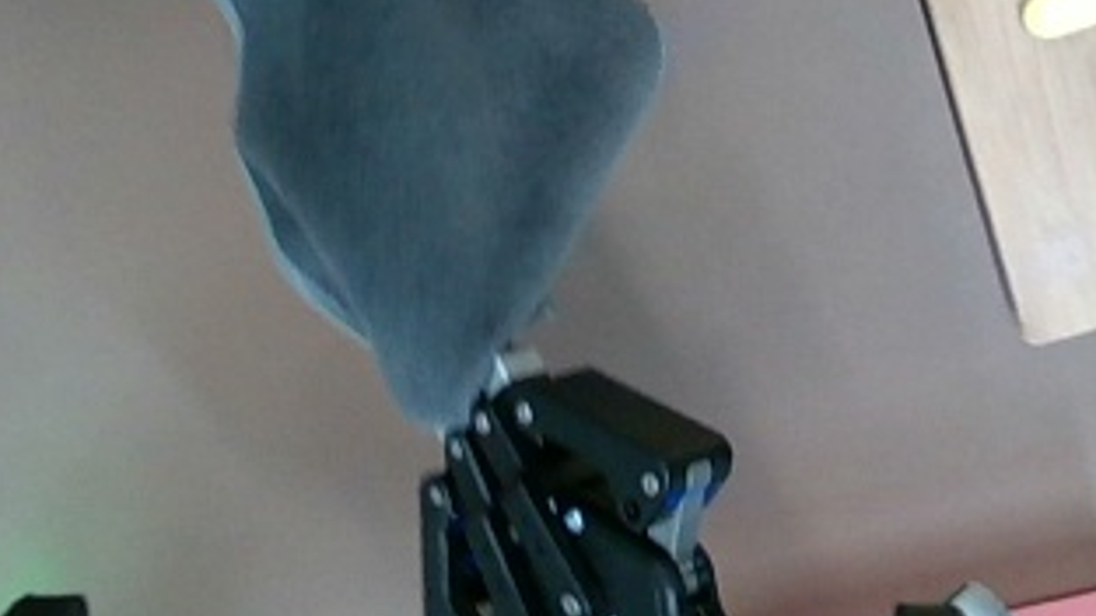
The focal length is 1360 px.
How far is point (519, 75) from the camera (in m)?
0.52
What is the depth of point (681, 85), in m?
0.56
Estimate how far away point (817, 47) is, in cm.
55.0
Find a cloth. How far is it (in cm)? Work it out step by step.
Position in the image: (446, 117)
Edge pixels: (222, 12), (576, 239)
Span in pixels = sqrt((576 - 222)^2 + (239 - 12)^2) = 421 px
True span: about 16.2 cm
Depth = focal length * true span / span in pixels = 1360 * 16.2 / 421 = 52.3 cm
